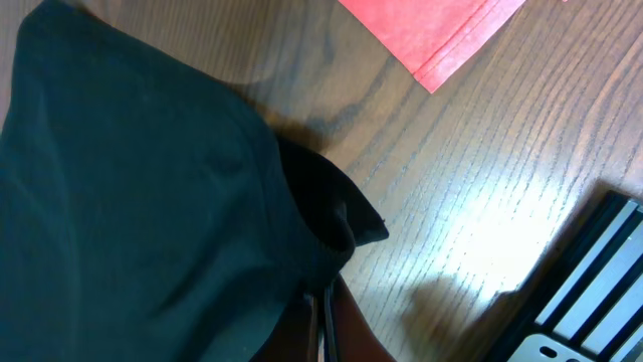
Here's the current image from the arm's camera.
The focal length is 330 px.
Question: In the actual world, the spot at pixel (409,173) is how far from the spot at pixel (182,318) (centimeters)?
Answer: 24.4 centimeters

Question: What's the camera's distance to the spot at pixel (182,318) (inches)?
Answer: 11.9 inches

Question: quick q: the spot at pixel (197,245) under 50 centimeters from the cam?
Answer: yes

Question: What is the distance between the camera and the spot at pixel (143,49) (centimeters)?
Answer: 26.6 centimeters

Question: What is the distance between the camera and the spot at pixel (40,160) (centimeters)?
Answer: 30.4 centimeters

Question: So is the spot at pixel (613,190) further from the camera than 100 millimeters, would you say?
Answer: yes

